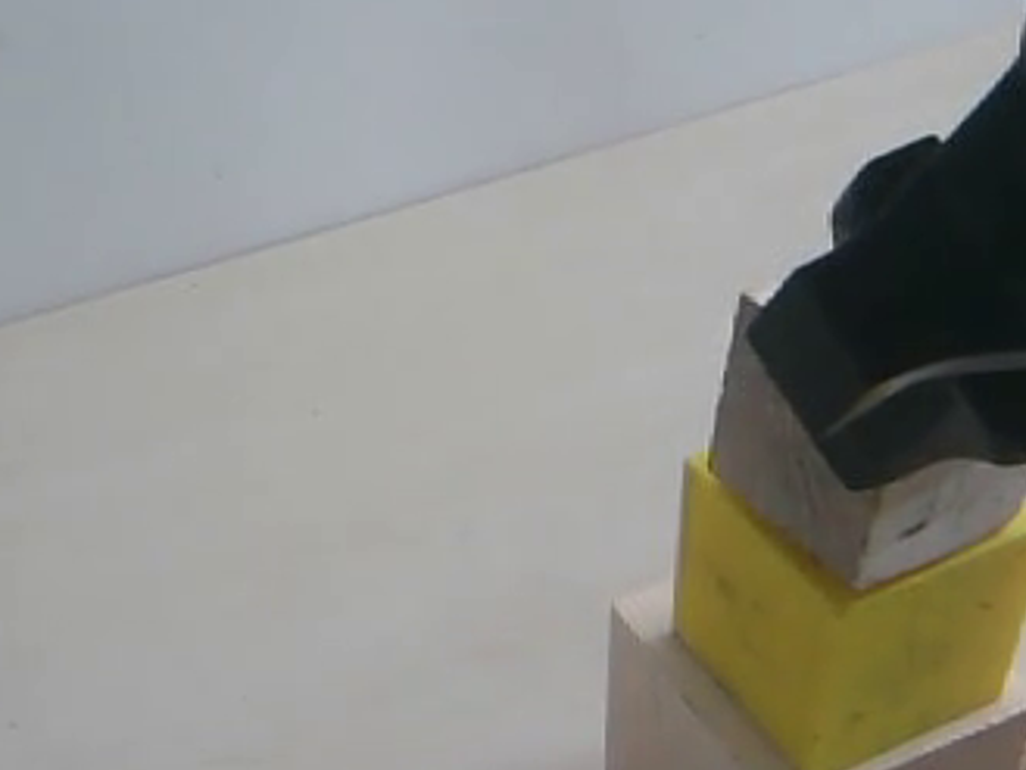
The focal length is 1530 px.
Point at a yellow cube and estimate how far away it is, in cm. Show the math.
Pixel: (843, 671)
Opposite edges: (675, 608), (1015, 656)
Span in the image = sqrt((1015 - 675)^2 + (656 - 608)^2) = 343 px
Physical span: about 8.2 cm
Depth = focal length * physical span / span in the image = 1530 * 8.2 / 343 = 36.6 cm
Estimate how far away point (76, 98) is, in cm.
62.7
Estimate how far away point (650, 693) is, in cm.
41.2
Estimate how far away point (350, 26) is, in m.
0.662
